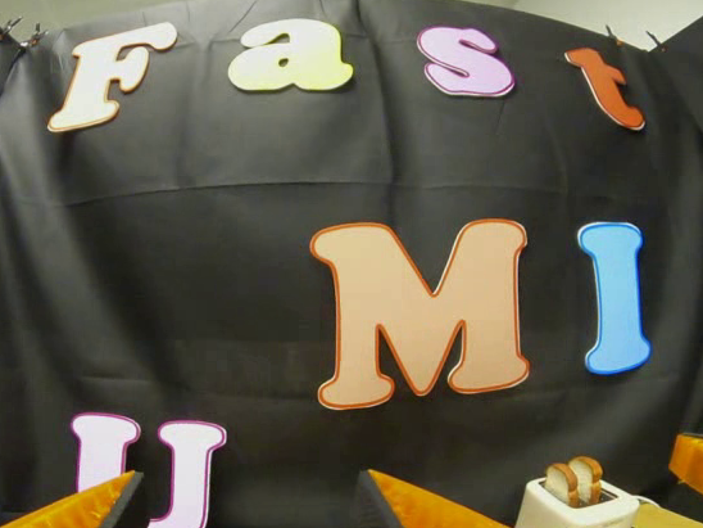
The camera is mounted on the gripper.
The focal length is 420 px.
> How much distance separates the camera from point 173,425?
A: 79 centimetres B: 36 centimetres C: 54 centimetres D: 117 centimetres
C
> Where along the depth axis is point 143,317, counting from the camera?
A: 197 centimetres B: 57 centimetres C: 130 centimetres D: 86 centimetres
B
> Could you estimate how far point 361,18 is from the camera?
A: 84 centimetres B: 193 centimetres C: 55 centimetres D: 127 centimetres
A
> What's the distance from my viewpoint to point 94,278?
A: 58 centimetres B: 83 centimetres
A
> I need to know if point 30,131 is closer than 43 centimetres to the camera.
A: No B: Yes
A
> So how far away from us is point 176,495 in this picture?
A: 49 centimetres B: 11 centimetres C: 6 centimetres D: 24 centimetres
A
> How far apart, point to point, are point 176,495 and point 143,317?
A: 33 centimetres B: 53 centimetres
A
